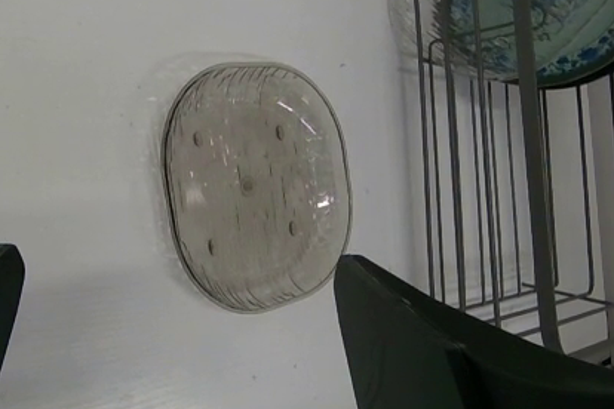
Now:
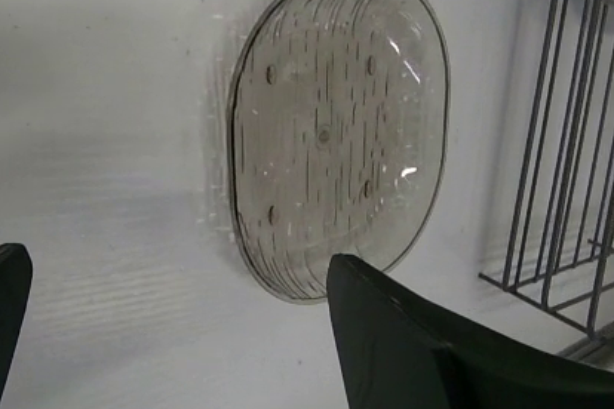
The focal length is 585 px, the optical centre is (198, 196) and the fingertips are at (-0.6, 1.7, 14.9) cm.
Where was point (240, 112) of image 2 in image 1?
[176, 166]
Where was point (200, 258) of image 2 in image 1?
[155, 279]
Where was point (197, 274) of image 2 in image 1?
[154, 292]
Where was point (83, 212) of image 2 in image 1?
[57, 239]
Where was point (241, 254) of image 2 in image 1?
[189, 277]
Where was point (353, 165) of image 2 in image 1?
[277, 209]
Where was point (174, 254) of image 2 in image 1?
[133, 274]
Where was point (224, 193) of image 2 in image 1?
[169, 228]
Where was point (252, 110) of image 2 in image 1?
[186, 165]
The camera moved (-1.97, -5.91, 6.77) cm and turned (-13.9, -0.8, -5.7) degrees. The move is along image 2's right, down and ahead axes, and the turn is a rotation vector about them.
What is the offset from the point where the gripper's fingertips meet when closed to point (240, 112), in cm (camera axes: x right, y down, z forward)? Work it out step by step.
Same point in image 1: (176, 166)
Lens distortion: small
Without the rotation = (176, 166) rotated by (13.9, 0.8, 5.7) degrees = (194, 18)
Parallax in y = 18 − 112 = -94 px
Pixels from centre = 18 − 196 = -178 px
Depth = (focal length × move down − pixels from centre × move ahead) / parallax = (585 × (-5.91) − (-178) × 6.77) / (-94) = (-3457.35 − (-1205.06)) / (-94) = -2252.29 / (-94) = 24.0 cm
Right of the camera = (x − centre x) × depth / focal length = (240 − 198) × 24.0 / 585 = 1.7 cm
Down from the camera = (y − centre y) × depth / focal length = (112 − 196) × 24.0 / 585 = -3.4 cm
Offset = (right, down, depth) − fingertips = (1.7, -3.4, 24.0) − (-0.6, 1.7, 14.9) = (2.3, -5.1, 9.1) cm
Between the fingers? no
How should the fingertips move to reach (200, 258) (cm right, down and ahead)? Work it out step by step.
Same point in image 1: (155, 279)
Lens distortion: small
Without the rotation = (155, 279) rotated by (13.9, 0.8, 5.7) degrees = (162, 132)
Parallax in y = 132 − 258 = -126 px
Pixels from centre = 132 − 196 = -64 px
Depth = (focal length × move down − pixels from centre × move ahead) / parallax = (585 × (-5.91) − (-64) × 6.77) / (-126) = (-3457.35 − (-433.28)) / (-126) = -3024.07 / (-126) = 24.0 cm
Right of the camera = (x − centre x) × depth / focal length = (200 − 198) × 24.0 / 585 = 0.1 cm
Down from the camera = (y − centre y) × depth / focal length = (258 − 196) × 24.0 / 585 = 2.5 cm
Offset = (right, down, depth) − fingertips = (0.1, 2.5, 24.0) − (-0.6, 1.7, 14.9) = (0.7, 0.8, 9.1) cm
Between the fingers? no
